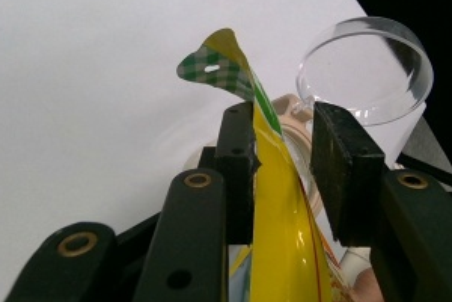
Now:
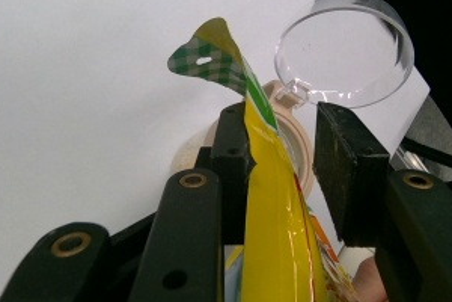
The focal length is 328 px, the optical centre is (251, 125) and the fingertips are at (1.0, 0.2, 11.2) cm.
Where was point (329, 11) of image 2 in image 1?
[352, 35]
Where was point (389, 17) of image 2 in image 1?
[411, 42]
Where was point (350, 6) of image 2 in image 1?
[372, 31]
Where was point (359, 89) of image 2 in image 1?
[375, 108]
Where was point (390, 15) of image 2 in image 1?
[413, 41]
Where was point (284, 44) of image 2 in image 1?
[306, 65]
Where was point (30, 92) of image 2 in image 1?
[43, 95]
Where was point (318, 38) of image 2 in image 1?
[338, 59]
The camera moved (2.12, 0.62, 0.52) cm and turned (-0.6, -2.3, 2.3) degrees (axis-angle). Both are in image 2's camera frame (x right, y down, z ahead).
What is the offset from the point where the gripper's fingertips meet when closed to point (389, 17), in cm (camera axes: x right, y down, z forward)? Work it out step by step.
In image 1: (411, 42)
Lens distortion: small
With the camera's turn undone = (411, 42) rotated by (0.6, 2.3, -2.3) degrees = (424, 30)
Parallax in x = 424 − 389 = 35 px
Pixels from centre = 424 − 251 = 173 px
Depth = (focal length × move right − pixels from centre × move ahead) ÷ parallax = (328 × 2.12 − 173 × 0.52) ÷ 35 = (695.36 − 89.96) ÷ 35 = 605.4 ÷ 35 = 17.3 cm
Right of the camera = (x − centre x) × depth ÷ focal length = (389 − 251) × 17.3 ÷ 328 = 7.3 cm
Down from the camera = (y − centre y) × depth ÷ focal length = (17 − 125) × 17.3 ÷ 328 = -5.7 cm
From the fingertips = (right, down, depth) − fingertips = (7.3, -5.7, 17.3) − (1.0, 0.2, 11.2) = (6.3, -5.9, 6.1) cm
Is that point where the fingertips would close? no
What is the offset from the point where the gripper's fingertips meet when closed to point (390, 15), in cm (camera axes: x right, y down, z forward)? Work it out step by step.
In image 1: (413, 41)
Lens distortion: small
With the camera's turn undone = (413, 41) rotated by (0.6, 2.3, -2.3) degrees = (427, 29)
Parallax in x = 427 − 390 = 37 px
Pixels from centre = 427 − 251 = 176 px
Depth = (focal length × move right − pixels from centre × move ahead) ÷ parallax = (328 × 2.12 − 176 × 0.52) ÷ 37 = (695.36 − 91.52) ÷ 37 = 603.84 ÷ 37 = 16.3 cm
Right of the camera = (x − centre x) × depth ÷ focal length = (390 − 251) × 16.3 ÷ 328 = 6.9 cm
Down from the camera = (y − centre y) × depth ÷ focal length = (15 − 125) × 16.3 ÷ 328 = -5.5 cm
From the fingertips = (right, down, depth) − fingertips = (6.9, -5.5, 16.3) − (1.0, 0.2, 11.2) = (5.9, -5.7, 5.1) cm
Is that point where the fingertips would close? no
